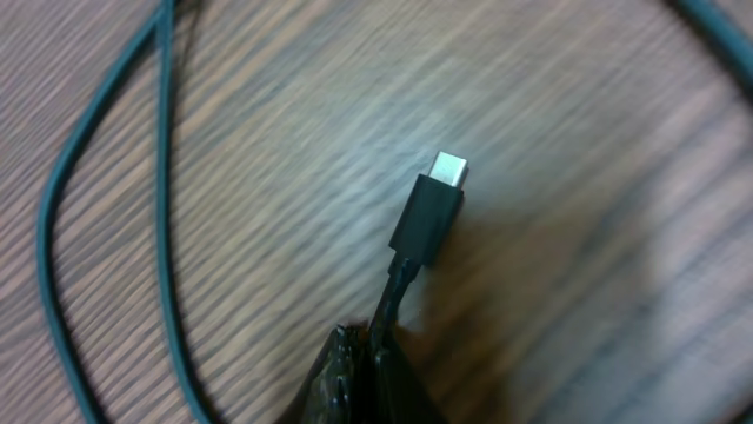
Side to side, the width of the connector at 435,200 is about 1.2 centimetres.
